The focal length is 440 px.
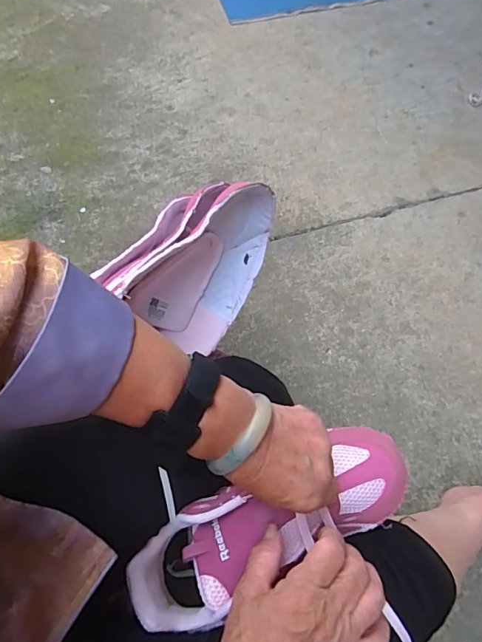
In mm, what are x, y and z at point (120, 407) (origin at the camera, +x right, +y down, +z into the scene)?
(-77, 55, 289)

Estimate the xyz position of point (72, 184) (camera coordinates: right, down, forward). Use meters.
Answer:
(-0.390, -0.318, 1.012)

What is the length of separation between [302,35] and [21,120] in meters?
0.829

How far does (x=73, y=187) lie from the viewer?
1.010 meters

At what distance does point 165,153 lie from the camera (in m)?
1.046

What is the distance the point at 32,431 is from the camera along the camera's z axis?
14.31 inches

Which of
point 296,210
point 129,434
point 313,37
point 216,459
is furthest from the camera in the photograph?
point 313,37

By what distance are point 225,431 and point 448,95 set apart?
3.998 feet

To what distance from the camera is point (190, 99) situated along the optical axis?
1.132m

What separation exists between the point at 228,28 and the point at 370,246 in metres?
0.852

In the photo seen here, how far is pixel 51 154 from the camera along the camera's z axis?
1047mm

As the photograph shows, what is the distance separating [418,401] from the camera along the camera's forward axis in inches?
30.84

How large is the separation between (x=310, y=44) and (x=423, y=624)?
1.360 metres

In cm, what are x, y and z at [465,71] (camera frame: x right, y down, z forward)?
(63.2, -70.4, 118.9)

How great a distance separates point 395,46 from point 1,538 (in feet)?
4.828

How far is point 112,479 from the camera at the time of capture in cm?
37.4

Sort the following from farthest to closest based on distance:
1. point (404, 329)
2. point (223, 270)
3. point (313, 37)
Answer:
1. point (313, 37)
2. point (404, 329)
3. point (223, 270)

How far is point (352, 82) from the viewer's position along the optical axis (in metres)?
1.165

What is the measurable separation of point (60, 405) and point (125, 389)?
39 millimetres

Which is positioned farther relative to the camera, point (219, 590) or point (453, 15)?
point (453, 15)

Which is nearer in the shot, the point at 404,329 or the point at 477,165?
the point at 404,329

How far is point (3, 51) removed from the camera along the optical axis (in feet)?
4.057

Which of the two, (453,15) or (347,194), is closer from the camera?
(347,194)
